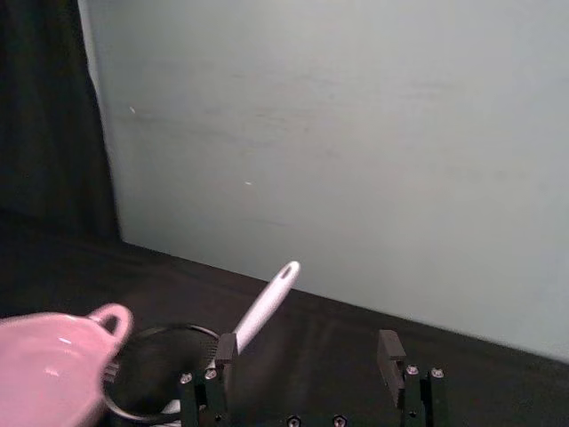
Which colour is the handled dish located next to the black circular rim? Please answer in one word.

Pink

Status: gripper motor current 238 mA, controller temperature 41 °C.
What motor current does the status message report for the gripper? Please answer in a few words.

238 mA

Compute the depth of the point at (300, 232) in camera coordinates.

Approx. 0.819 meters.

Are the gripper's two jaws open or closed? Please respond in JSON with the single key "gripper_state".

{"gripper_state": "open"}

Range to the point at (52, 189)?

Approx. 0.878 meters.

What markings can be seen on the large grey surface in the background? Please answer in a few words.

Faint scuffs and small pale marks

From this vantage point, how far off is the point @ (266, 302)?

Approx. 0.234 meters.

